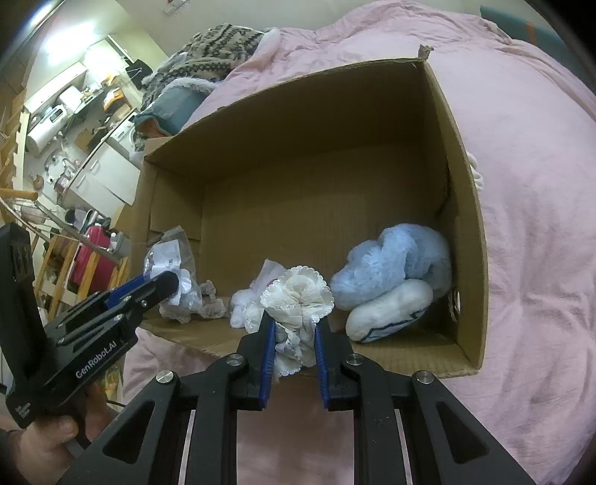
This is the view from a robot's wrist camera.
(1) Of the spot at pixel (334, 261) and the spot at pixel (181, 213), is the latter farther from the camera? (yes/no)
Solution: yes
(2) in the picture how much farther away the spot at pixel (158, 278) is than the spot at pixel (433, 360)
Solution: about 56 mm
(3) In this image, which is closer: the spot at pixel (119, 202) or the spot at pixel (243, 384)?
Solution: the spot at pixel (243, 384)
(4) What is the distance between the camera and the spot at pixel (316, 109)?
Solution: about 154 mm
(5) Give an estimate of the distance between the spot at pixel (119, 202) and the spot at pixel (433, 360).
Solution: about 2818 mm
